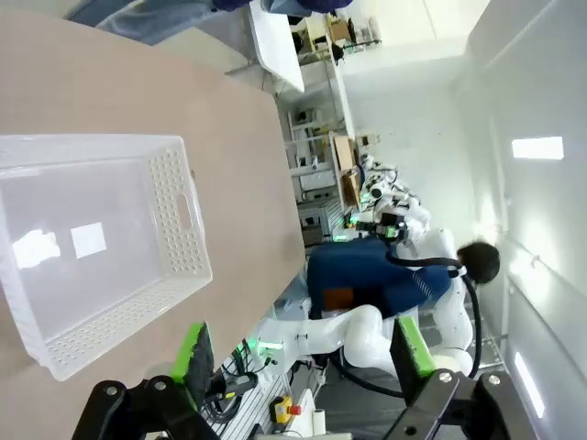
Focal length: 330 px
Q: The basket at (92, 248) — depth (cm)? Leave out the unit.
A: 35.0
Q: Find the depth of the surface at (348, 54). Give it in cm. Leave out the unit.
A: 360.6
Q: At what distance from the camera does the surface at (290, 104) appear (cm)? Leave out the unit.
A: 404.4
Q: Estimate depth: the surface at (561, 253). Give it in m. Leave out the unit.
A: 2.149
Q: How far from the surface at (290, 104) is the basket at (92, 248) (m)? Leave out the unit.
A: 4.017
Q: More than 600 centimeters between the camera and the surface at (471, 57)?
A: Nope.
